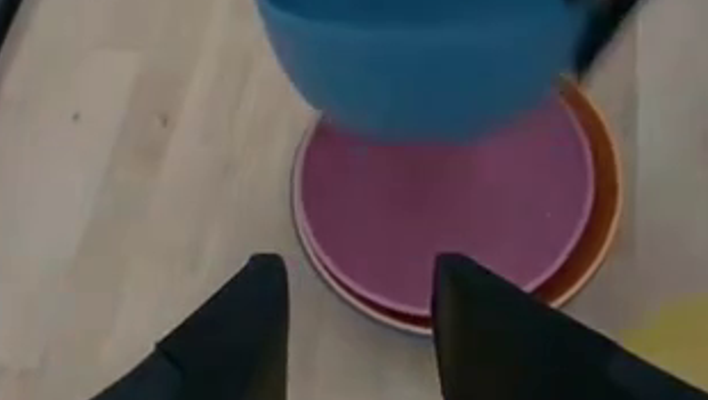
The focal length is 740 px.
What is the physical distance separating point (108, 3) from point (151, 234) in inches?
8.19

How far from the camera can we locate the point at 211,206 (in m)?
0.480

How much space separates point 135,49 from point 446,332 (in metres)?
0.493

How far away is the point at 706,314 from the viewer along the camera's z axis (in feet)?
1.377

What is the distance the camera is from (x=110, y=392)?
0.066 m

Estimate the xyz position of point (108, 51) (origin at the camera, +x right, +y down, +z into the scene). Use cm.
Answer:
(-18.7, -11.3, 54.5)

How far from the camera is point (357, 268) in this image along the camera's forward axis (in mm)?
367

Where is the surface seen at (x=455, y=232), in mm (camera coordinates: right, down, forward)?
(51, 16, 390)

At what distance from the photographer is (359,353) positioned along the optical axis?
1.415ft

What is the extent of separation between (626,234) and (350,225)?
0.171 metres

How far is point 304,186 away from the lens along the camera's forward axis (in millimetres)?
387

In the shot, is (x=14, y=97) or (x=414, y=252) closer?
(x=414, y=252)

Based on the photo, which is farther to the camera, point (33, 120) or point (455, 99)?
point (33, 120)

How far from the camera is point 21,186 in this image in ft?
1.650

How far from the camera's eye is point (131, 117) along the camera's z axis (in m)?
0.517

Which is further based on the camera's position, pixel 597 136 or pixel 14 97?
pixel 14 97

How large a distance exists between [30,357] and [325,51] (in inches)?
11.75
